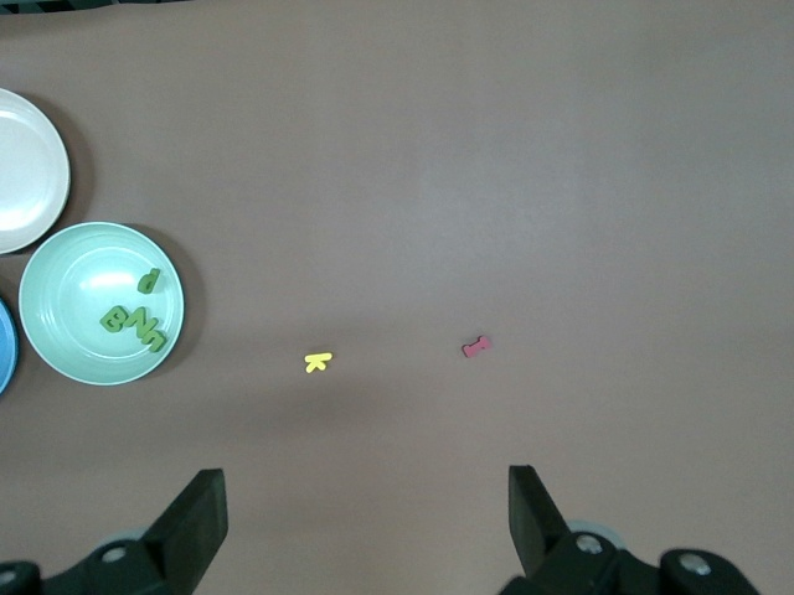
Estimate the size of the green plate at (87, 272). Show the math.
Actual size ≈ 19.9 cm
Opposite edges: (42, 244), (161, 363)
Size in the image = √((161 - 42)² + (363 - 244)²) = 168 px
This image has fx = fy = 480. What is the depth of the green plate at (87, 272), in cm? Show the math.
Distance from the camera = focal length × actual size / size in the image = 480 × 19.9 / 168 = 56.9 cm
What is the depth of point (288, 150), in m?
0.590
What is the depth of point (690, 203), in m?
0.599
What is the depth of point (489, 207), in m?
0.598
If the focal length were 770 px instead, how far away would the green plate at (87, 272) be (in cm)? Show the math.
Distance from the camera = focal length × actual size / size in the image = 770 × 19.9 / 168 = 91.2 cm
